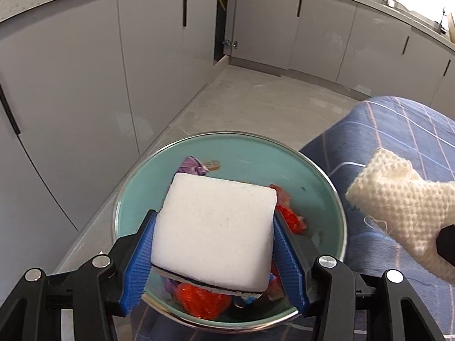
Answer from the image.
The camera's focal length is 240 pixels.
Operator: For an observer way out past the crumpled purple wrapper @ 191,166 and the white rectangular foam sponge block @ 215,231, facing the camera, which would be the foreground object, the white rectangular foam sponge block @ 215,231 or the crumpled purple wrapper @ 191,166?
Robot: the crumpled purple wrapper
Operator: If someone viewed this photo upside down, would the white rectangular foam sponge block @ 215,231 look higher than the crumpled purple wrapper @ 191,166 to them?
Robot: yes
